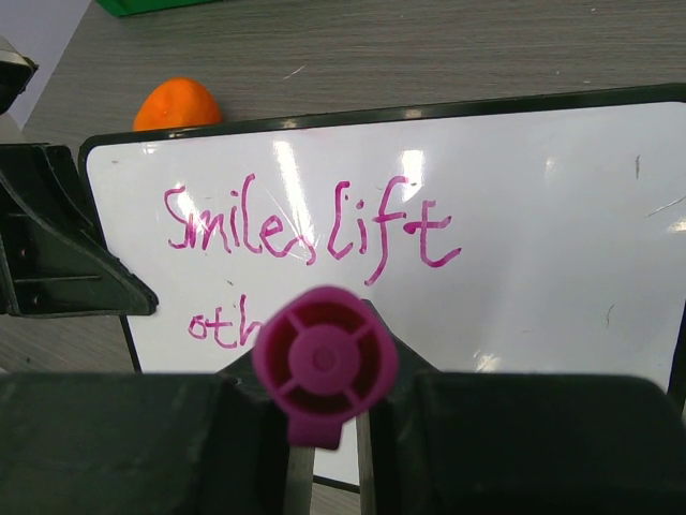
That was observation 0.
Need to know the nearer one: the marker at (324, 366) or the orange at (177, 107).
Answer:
The marker
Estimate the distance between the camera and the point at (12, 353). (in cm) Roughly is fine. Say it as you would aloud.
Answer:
Forty-four centimetres
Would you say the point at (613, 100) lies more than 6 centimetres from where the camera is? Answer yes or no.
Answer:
Yes
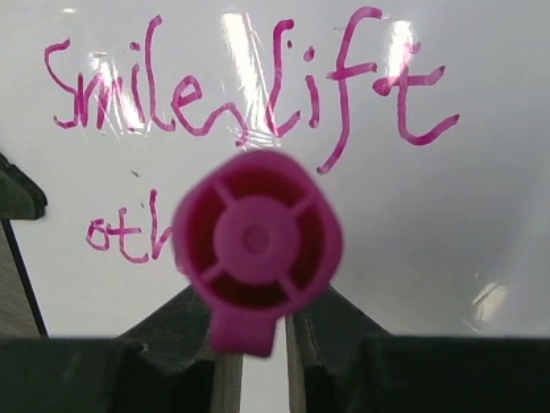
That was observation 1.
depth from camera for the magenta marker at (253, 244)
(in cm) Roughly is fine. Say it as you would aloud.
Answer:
Seven centimetres
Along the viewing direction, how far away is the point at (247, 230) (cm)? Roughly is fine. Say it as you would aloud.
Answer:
Seven centimetres
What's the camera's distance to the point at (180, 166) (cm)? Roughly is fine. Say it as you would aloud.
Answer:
Nineteen centimetres
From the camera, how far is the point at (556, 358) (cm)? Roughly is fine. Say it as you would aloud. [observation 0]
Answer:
Eighteen centimetres
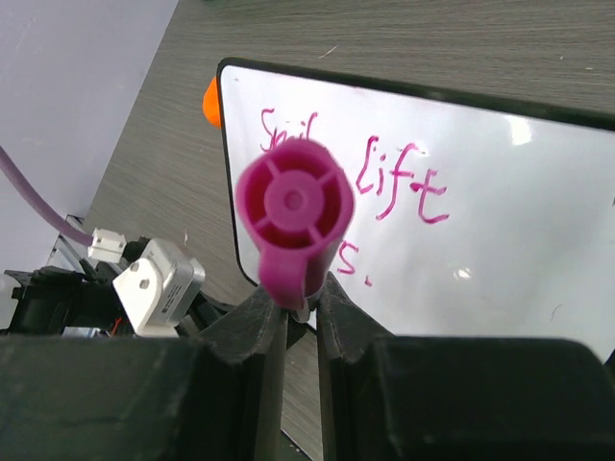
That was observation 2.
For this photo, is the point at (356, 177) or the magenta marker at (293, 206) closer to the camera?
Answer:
The magenta marker at (293, 206)
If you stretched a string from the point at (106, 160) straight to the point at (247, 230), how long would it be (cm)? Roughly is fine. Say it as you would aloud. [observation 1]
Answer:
Fifteen centimetres
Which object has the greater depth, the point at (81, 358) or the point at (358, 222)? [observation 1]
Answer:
The point at (358, 222)
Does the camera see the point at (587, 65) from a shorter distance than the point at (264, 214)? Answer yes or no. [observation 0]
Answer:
No
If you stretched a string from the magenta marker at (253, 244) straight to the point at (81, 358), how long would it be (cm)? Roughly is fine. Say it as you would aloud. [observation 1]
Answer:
Four centimetres
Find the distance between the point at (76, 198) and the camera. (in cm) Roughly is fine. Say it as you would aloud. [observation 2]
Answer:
Seventy-two centimetres
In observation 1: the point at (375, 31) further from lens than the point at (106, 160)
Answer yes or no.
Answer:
No
